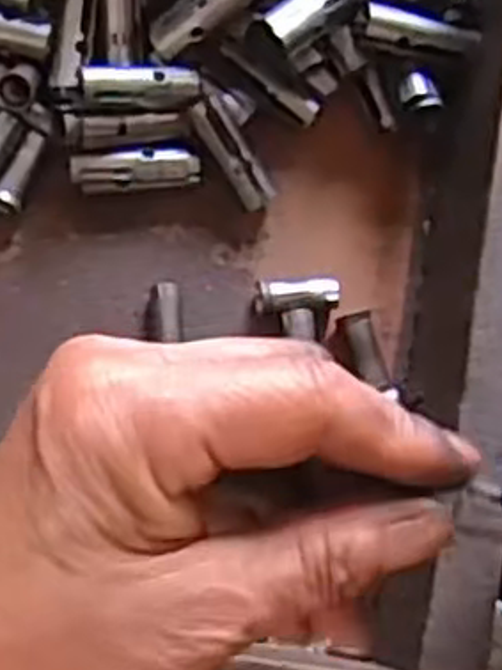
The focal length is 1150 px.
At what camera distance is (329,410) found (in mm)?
221

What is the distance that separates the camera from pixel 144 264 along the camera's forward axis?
1.184ft

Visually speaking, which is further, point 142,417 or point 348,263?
point 348,263

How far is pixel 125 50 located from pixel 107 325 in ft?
0.275

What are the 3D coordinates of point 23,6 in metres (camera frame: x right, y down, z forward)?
(-0.068, -0.097, 0.345)

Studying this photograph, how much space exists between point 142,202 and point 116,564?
0.172 m

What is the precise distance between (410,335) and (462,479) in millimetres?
129

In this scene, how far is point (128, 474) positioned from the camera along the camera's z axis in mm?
210

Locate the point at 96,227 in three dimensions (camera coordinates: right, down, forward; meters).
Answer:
(-0.048, -0.033, 0.361)

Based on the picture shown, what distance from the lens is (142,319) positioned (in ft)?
1.171

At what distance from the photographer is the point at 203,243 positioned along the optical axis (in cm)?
36.4

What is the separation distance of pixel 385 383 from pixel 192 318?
6.3 cm

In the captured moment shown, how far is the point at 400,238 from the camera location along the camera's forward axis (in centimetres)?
37.5

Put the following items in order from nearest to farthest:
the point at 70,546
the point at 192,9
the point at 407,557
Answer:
the point at 70,546, the point at 407,557, the point at 192,9

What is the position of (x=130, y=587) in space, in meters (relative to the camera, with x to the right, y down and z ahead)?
(-0.023, 0.047, 0.212)

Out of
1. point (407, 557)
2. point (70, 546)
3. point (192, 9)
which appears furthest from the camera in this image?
point (192, 9)

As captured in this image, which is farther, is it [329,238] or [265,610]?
[329,238]

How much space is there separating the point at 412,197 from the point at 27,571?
0.688ft

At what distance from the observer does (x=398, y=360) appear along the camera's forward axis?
1.196 feet

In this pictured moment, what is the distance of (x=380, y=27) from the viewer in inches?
13.78

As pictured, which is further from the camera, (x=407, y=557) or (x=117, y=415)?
(x=407, y=557)

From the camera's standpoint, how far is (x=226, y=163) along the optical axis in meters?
0.355

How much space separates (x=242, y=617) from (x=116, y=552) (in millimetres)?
29
